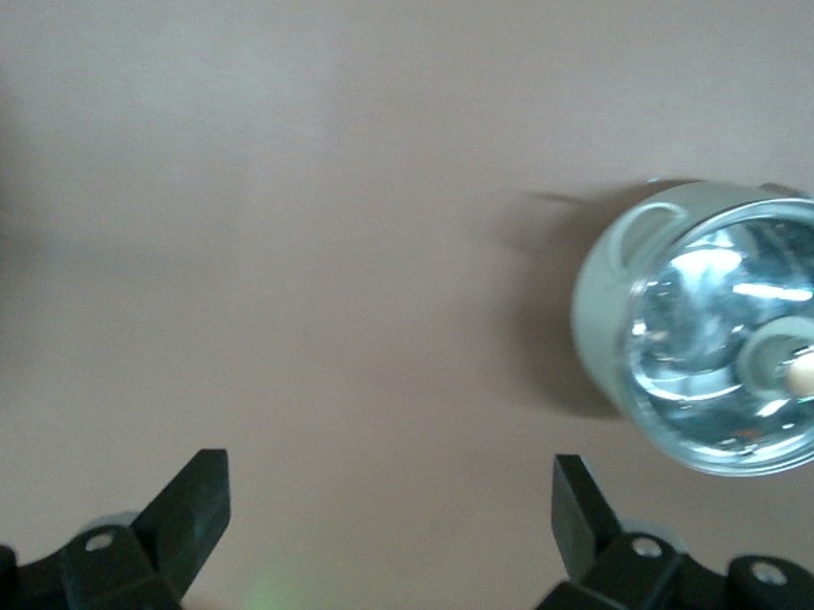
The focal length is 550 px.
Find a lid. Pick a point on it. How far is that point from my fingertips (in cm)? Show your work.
Where the fingertips would meet: at (391, 483), depth ≈ 16.4 cm
Lid: at (793, 336), depth ≈ 40.1 cm
Ahead = object depth − fingertip depth = 40.1 − 16.4 = 23.7 cm
Right of the fingertips ≈ 28.0 cm
Down from the fingertips ≈ -1.7 cm
Straight-line distance = √(ahead² + right² + down²) = √(23.7² + 28.0² + (-1.7)²) = 36.7 cm
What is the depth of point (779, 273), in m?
0.522
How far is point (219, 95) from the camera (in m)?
0.515
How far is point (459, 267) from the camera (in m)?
0.562
